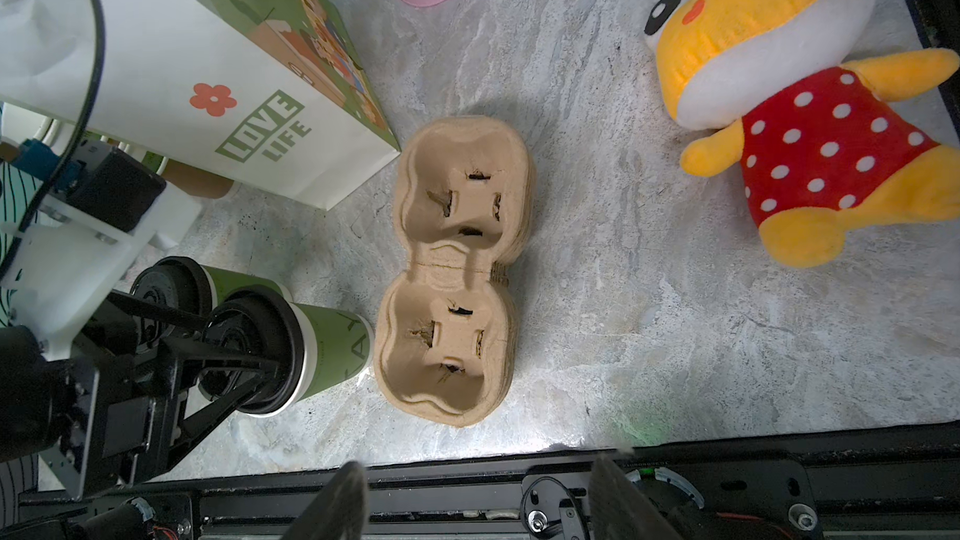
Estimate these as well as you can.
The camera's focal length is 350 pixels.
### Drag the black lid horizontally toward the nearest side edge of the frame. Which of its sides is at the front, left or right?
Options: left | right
left

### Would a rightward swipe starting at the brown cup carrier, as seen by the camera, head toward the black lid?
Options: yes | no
no

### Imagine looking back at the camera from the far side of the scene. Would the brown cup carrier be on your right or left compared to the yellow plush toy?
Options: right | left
right

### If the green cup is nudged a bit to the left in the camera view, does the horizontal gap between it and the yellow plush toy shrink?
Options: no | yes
no

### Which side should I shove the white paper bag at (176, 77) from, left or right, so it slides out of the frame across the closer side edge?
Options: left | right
right

